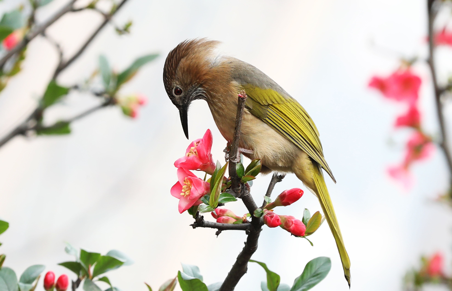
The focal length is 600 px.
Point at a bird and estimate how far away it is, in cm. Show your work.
Position in the image: (261, 118)
Endpoints: (177, 45), (349, 259)
Apparent size = sqrt((349 - 177)^2 + (259 - 45)^2) = 275 px
Physical size: about 19.9 cm
Depth = focal length * physical size / apparent size = 600 * 19.9 / 275 = 43.4 cm
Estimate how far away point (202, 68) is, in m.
0.437
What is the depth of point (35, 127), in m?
0.468
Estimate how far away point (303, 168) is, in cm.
42.7
